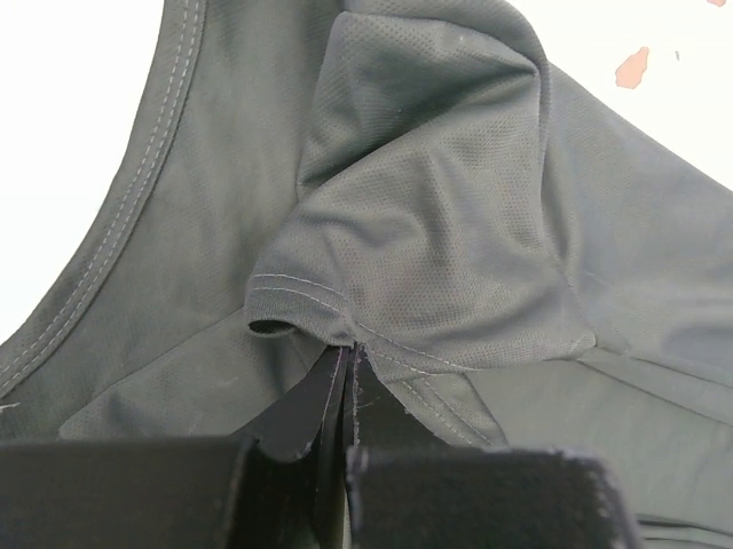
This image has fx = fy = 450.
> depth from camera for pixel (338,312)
approx. 15.1 cm
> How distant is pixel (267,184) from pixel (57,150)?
approx. 6.6 cm
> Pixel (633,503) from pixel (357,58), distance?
approx. 24.9 cm
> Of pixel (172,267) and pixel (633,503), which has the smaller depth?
pixel (172,267)
